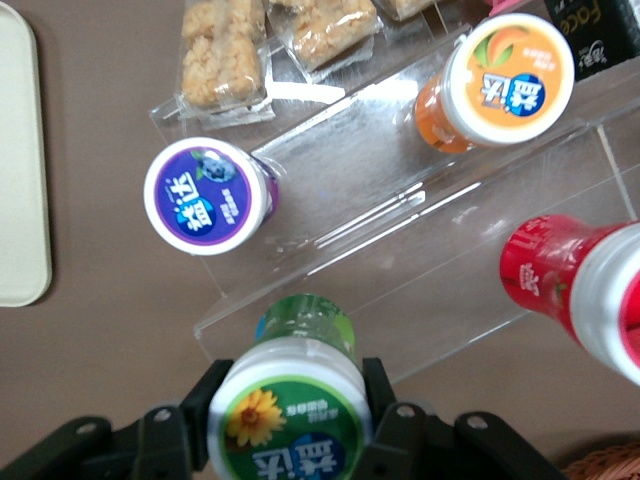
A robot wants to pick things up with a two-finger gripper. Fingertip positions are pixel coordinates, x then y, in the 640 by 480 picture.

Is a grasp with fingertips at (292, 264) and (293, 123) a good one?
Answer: No

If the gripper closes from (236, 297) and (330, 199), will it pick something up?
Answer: No

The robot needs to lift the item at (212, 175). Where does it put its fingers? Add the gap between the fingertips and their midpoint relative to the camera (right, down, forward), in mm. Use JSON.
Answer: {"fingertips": [[219, 124], [223, 264]], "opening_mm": 74, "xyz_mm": [-55, -24, 206]}

